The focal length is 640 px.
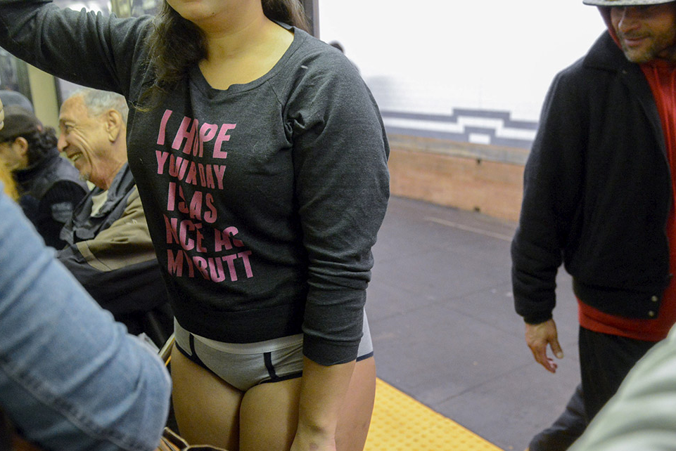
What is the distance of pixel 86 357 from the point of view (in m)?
0.55

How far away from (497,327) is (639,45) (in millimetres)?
2158

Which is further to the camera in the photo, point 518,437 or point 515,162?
point 515,162

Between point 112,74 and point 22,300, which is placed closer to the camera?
point 22,300

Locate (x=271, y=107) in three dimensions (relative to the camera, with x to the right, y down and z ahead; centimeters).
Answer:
(-10, -19, 102)

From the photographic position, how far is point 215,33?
1093mm

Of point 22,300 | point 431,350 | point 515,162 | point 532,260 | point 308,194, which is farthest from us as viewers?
point 515,162

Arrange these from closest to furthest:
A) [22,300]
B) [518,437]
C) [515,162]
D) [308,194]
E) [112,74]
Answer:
1. [22,300]
2. [308,194]
3. [112,74]
4. [518,437]
5. [515,162]

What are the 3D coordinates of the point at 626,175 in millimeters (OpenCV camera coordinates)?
(702, -122, 1516)

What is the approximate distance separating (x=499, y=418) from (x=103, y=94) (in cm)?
192

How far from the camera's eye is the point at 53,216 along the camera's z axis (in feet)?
8.24

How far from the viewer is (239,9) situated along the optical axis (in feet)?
3.46

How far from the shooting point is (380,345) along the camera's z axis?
3258mm

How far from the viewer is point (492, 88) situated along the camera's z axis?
5.53 meters

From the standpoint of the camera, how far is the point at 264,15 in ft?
3.67

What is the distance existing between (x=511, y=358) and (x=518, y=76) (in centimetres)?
301

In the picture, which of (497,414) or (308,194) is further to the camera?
(497,414)

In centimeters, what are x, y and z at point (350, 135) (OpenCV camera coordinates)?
(2, -14, 100)

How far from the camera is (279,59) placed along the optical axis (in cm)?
106

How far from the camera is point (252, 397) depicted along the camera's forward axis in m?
1.13

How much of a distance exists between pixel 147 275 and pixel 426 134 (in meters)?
4.83

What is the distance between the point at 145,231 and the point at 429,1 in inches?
194

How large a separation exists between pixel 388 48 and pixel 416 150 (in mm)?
1119
